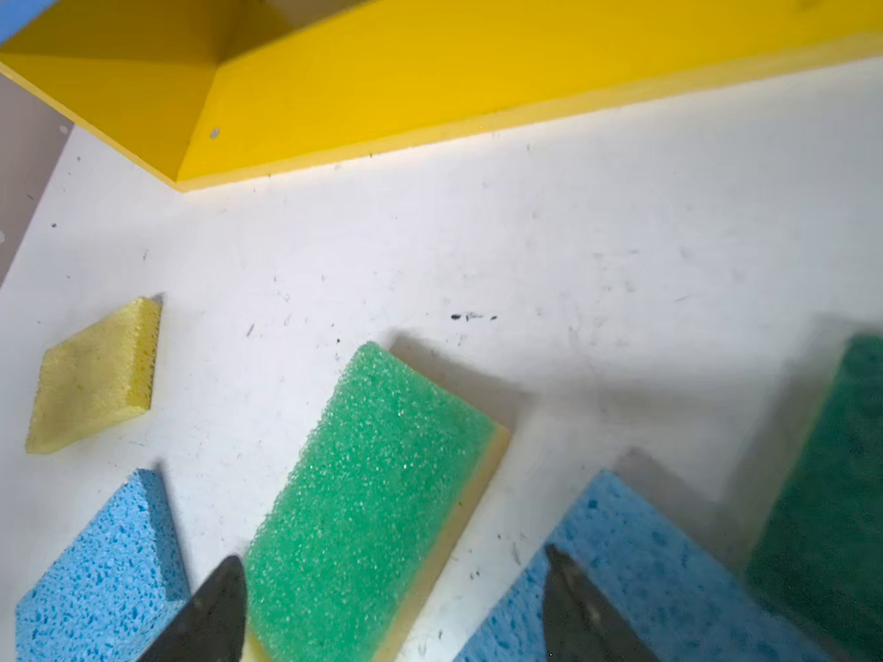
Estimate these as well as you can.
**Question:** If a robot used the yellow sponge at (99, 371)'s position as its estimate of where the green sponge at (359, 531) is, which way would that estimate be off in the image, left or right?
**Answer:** left

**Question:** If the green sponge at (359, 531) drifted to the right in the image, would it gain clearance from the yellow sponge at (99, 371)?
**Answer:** yes

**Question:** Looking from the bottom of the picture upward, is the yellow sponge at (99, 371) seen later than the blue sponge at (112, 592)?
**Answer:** yes

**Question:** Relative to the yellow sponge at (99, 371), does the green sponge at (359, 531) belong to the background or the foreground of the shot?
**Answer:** the foreground

